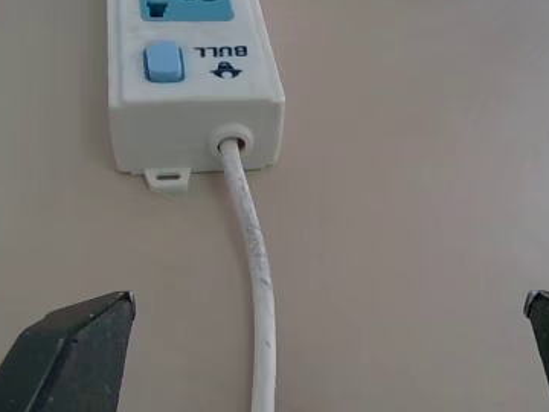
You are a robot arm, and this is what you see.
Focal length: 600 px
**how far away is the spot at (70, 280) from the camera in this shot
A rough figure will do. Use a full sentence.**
Seen from the camera, the spot at (70, 280) lies at a depth of 0.19 m.

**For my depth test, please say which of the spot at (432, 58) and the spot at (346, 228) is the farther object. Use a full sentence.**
Of the spot at (432, 58) and the spot at (346, 228), the one with the larger depth is the spot at (432, 58).

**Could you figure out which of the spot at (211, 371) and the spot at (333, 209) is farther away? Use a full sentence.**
As for the spot at (211, 371) and the spot at (333, 209), the farther away is the spot at (333, 209).

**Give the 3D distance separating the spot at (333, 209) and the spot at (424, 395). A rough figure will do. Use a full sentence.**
The spot at (333, 209) and the spot at (424, 395) sit about 0.08 m from each other.

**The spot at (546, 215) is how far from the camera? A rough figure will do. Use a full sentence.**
In camera coordinates, the spot at (546, 215) has a depth of 0.23 m.

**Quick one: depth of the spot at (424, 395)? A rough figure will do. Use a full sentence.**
In this image, the depth of the spot at (424, 395) is roughly 0.17 m.

